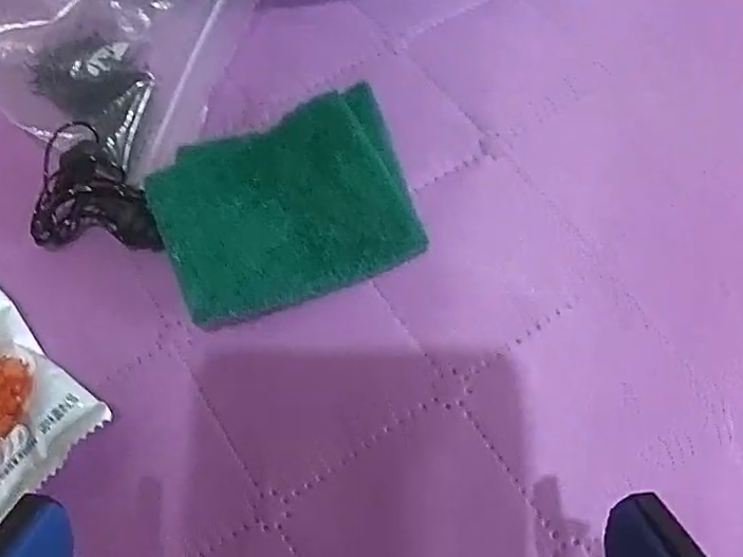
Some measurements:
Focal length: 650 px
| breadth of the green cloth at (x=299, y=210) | 7.4 cm. |
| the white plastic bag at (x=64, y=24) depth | 19.6 cm. |
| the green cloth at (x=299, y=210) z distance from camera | 19.2 cm. |
